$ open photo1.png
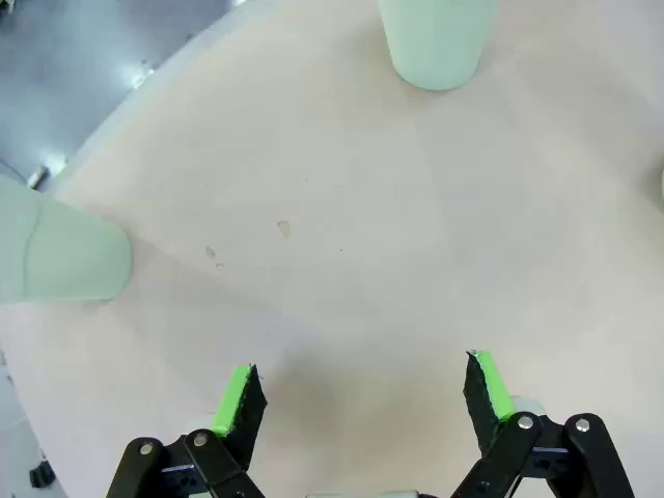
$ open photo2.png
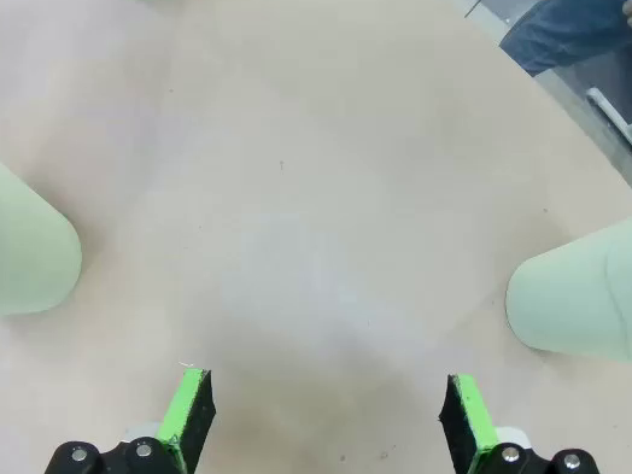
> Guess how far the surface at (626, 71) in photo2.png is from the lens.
62.5 inches
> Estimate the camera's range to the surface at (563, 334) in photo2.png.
8.5 inches
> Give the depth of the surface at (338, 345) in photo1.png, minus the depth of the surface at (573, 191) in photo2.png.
-2.7 inches
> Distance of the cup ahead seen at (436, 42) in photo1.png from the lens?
7.4 inches
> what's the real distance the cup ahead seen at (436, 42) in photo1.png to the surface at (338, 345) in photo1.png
7.8 inches
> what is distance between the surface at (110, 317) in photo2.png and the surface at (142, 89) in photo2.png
6.1 inches
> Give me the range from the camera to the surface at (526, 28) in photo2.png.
34.3 inches
